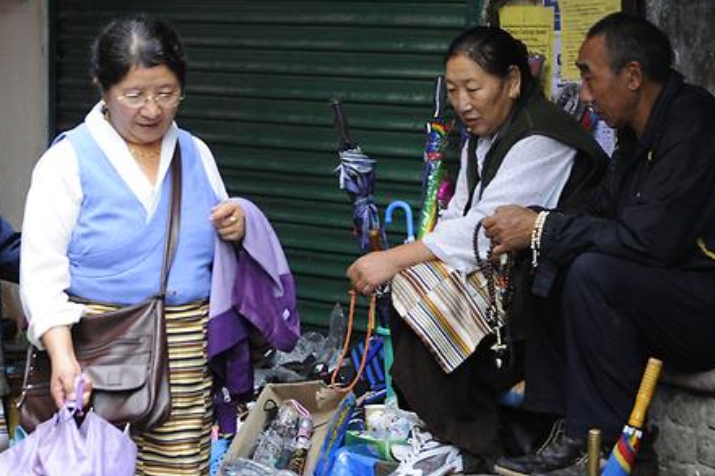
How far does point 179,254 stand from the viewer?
16.5 ft

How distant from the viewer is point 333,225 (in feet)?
27.8

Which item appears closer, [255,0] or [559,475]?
[559,475]

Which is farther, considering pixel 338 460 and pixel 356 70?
pixel 356 70

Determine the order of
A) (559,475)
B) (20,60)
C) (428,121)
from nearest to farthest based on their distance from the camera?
(559,475), (428,121), (20,60)

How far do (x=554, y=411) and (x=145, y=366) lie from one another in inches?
75.1

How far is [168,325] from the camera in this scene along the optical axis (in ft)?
16.4

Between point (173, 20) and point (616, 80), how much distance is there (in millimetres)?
3383

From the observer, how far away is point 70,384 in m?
4.75

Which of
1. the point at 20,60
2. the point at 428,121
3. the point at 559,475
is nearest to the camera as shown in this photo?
the point at 559,475

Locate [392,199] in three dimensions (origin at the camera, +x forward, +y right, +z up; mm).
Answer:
(8011, 139, 155)

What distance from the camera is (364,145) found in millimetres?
8161

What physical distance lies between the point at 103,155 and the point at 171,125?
207 millimetres

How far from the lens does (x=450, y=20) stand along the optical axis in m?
7.77

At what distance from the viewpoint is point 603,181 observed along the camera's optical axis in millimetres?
6584

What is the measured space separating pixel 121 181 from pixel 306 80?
365 cm

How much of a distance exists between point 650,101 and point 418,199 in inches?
66.0

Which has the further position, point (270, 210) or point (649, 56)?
point (270, 210)

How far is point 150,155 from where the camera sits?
5054 mm

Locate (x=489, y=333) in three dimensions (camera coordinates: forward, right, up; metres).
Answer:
(6.45, 0.43, -0.31)

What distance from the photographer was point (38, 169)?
4.96 meters

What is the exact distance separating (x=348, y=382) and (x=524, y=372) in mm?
1225

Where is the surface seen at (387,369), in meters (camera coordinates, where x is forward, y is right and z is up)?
(6.99, 0.10, -0.46)
